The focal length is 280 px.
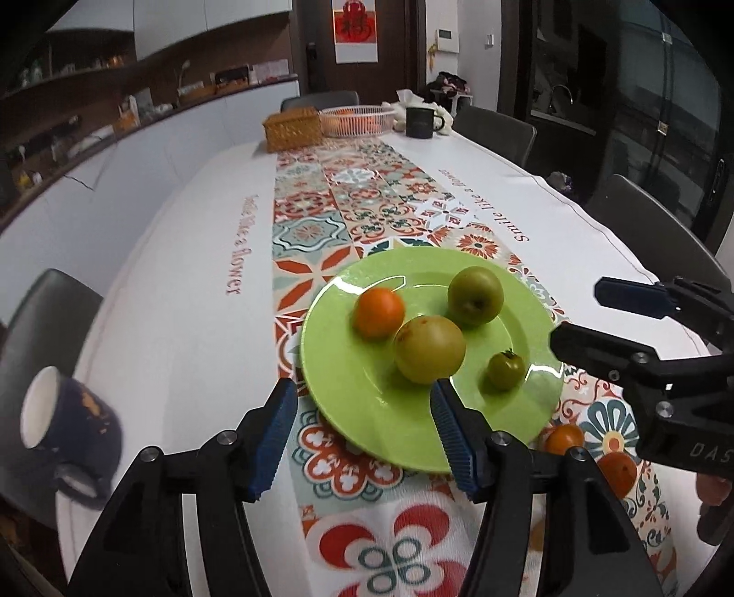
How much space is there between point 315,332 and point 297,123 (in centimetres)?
68.9

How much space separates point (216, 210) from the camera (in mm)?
447

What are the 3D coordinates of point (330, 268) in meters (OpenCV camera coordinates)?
(-0.037, -0.048, 0.307)

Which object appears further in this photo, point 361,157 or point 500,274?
point 361,157

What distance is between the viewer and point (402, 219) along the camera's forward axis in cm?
37.4

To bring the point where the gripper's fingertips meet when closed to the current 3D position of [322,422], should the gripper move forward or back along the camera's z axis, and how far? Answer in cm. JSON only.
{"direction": "forward", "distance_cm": 6.2}

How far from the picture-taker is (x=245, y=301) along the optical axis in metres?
0.280

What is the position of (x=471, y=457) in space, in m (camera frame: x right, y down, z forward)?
(0.032, 0.042, 0.071)

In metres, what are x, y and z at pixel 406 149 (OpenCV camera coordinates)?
(0.110, -0.417, 0.631)

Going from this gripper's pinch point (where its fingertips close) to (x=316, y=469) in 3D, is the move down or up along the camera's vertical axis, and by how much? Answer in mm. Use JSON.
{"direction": "down", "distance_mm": 72}

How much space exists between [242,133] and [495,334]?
1888 mm

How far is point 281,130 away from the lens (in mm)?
635

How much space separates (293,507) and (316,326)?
14.1 centimetres

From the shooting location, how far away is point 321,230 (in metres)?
0.363

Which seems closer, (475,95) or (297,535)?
(297,535)

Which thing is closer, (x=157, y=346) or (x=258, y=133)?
(x=157, y=346)

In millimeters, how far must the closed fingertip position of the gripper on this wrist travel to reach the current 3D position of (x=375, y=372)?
83

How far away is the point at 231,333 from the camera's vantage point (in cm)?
25.2

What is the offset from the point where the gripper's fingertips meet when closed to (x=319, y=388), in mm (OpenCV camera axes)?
(-30, 18, 58)

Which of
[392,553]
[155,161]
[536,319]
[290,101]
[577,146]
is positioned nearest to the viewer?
[392,553]

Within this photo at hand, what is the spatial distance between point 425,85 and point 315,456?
2421 mm

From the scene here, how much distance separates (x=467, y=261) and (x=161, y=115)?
2.041 m

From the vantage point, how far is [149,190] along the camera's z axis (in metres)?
1.049

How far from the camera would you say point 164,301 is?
11.40 inches

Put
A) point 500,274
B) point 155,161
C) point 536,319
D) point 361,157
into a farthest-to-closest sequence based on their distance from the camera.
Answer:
point 155,161
point 361,157
point 500,274
point 536,319

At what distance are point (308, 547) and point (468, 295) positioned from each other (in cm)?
21.8

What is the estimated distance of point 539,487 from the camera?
0.196 feet
